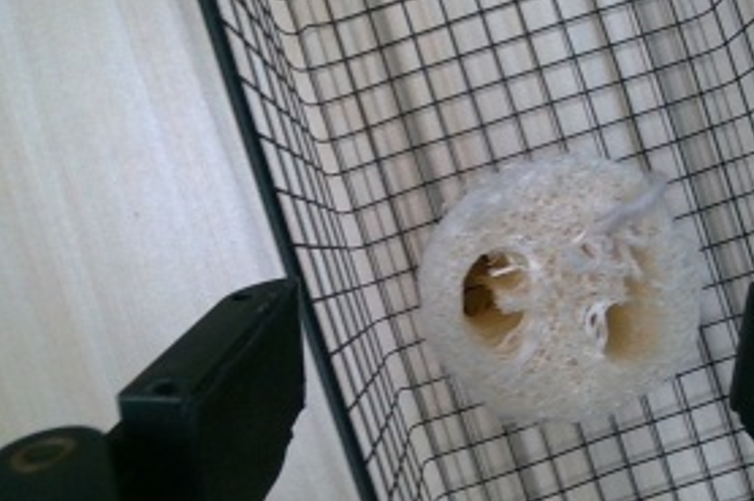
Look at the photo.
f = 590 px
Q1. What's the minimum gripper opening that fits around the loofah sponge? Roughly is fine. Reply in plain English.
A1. It's about 6 cm across.

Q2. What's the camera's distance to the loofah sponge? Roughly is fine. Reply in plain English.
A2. 13 cm.

